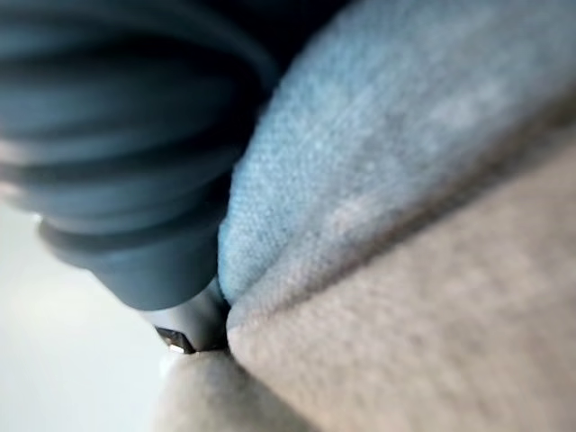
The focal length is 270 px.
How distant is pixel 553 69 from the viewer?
0.146ft

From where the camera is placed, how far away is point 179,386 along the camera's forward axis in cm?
8.3

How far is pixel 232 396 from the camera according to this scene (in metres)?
0.074

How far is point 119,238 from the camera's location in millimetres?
60

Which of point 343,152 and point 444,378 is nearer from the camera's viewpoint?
point 444,378

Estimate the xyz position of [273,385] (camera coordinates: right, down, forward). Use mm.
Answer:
(-2, 36, 62)

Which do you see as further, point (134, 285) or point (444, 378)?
point (134, 285)

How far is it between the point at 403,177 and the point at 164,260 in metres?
0.060

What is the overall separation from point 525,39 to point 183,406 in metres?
0.115

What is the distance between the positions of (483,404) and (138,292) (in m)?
0.073

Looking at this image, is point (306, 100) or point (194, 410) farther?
point (194, 410)

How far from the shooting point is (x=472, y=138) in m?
0.053

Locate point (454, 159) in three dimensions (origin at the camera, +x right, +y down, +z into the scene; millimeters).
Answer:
(28, -11, 44)

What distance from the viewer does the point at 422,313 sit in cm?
3.9

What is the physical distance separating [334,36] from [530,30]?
0.034m

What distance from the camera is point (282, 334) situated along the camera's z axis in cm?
5.9

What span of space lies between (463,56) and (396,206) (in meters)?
0.035

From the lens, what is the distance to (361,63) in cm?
4.6

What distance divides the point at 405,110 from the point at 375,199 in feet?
0.085

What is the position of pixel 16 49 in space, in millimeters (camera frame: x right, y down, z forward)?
(-38, -25, 37)

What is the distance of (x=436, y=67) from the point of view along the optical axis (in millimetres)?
55
